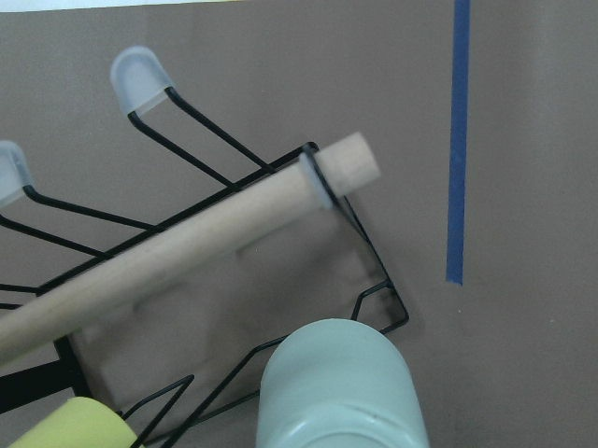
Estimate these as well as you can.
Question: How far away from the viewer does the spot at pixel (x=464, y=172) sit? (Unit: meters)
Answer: 0.278 meters.

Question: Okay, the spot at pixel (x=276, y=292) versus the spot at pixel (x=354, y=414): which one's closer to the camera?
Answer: The spot at pixel (x=354, y=414).

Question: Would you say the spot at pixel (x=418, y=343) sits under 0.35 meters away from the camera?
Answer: Yes.

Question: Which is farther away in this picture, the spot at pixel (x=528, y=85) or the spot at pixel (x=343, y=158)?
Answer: The spot at pixel (x=528, y=85).

